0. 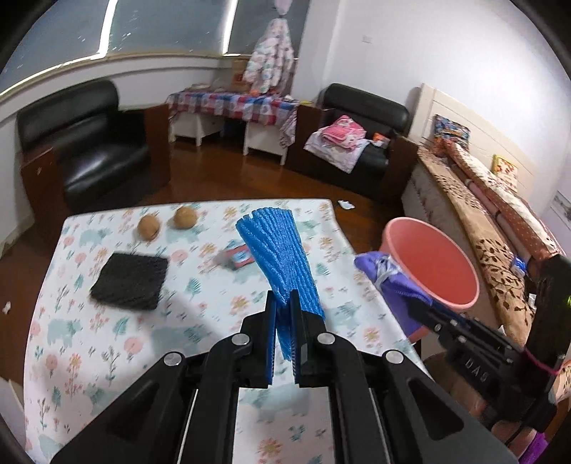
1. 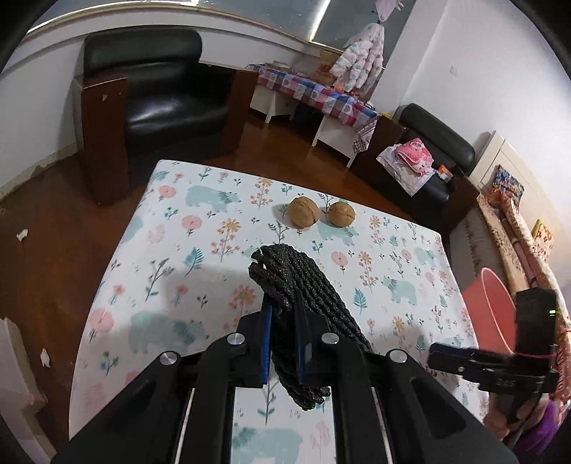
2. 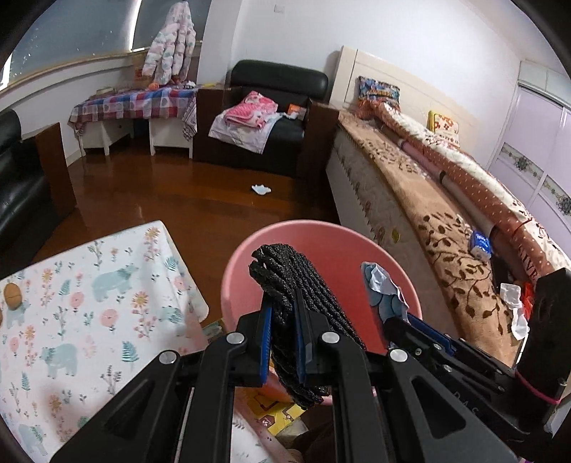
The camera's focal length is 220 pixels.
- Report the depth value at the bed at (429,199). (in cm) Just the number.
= 52.5
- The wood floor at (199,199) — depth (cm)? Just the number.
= 114.1
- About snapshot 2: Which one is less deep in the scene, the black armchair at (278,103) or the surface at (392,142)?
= surface at (392,142)
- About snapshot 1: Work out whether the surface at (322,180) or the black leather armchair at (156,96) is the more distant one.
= surface at (322,180)
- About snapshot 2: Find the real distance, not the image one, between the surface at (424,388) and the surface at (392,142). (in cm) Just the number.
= 122.8
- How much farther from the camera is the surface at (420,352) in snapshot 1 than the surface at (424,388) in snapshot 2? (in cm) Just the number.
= 15.5
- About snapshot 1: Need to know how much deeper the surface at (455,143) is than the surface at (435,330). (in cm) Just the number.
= 111.7
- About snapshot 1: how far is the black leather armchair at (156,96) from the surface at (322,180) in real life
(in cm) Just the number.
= 114.6
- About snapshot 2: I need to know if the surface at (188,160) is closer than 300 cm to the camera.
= Yes.
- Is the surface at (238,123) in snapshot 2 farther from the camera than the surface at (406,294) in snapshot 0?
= Yes.
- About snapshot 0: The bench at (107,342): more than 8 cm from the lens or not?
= Yes.
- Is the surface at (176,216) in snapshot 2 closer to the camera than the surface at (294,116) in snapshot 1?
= Yes.
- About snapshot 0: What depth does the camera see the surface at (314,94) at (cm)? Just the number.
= 174.4
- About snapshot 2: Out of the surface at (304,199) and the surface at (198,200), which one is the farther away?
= surface at (304,199)
